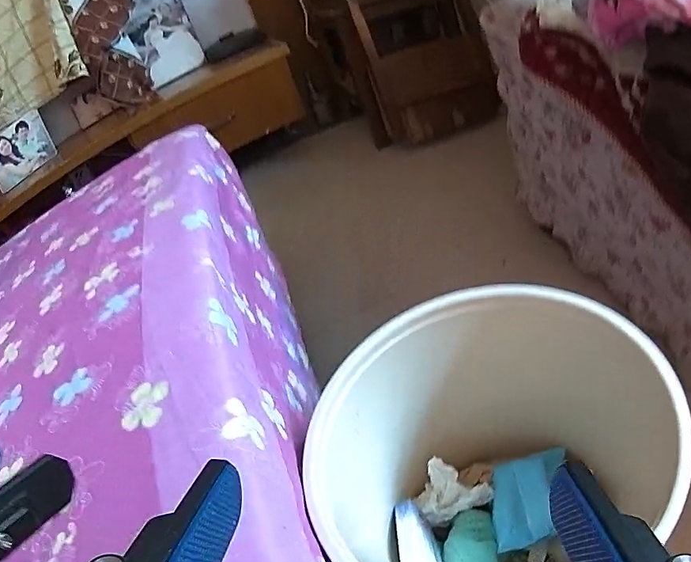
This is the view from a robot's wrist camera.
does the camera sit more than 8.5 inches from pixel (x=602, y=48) yes
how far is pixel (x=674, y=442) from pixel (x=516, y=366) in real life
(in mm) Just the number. 175
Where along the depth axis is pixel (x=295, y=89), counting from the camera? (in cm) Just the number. 143.2
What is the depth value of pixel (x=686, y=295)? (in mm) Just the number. 509
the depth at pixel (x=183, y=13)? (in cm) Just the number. 145.5
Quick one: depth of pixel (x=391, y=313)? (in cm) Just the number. 92.8
